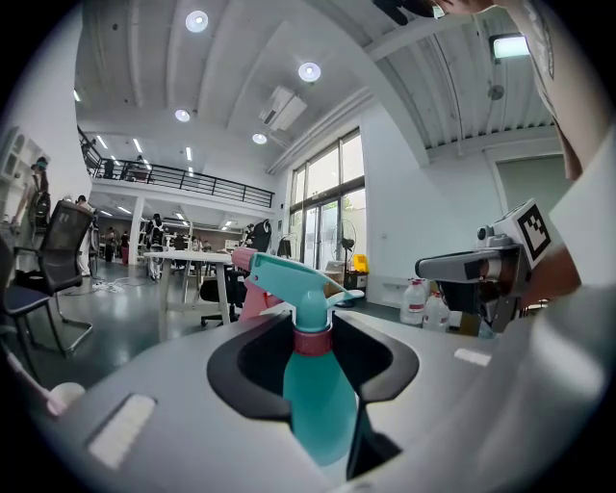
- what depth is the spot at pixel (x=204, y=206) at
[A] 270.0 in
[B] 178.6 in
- B
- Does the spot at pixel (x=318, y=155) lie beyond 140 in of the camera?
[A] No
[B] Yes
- B
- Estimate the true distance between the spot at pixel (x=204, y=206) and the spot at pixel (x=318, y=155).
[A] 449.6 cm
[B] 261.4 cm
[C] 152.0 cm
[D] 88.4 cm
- A
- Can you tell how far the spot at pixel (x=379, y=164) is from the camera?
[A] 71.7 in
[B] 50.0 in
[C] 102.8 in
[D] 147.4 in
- C
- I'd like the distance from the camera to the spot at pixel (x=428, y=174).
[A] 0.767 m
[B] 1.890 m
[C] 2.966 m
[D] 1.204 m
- B
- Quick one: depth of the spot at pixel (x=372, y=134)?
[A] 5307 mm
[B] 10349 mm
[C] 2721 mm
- C
